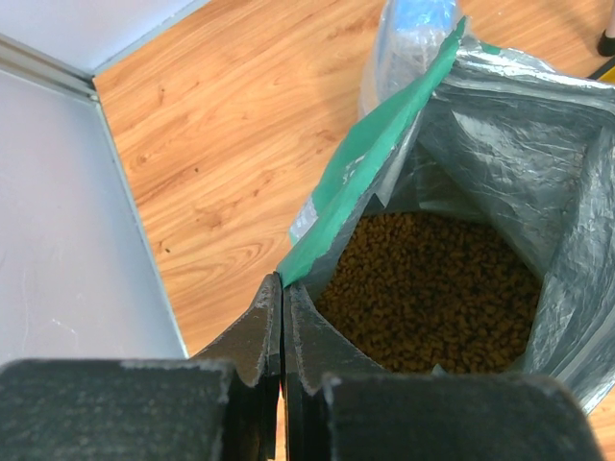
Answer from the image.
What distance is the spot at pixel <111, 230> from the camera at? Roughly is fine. Maybe 566 millimeters.
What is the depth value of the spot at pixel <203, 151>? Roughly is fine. The camera is 553 millimeters from the spot at pixel <203, 151>.
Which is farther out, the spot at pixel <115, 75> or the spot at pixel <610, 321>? The spot at pixel <115, 75> is farther.
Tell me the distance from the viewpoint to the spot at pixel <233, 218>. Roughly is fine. Depth: 540 millimeters.
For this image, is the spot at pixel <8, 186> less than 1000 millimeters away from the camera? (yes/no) yes
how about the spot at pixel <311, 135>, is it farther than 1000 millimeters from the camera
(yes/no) no
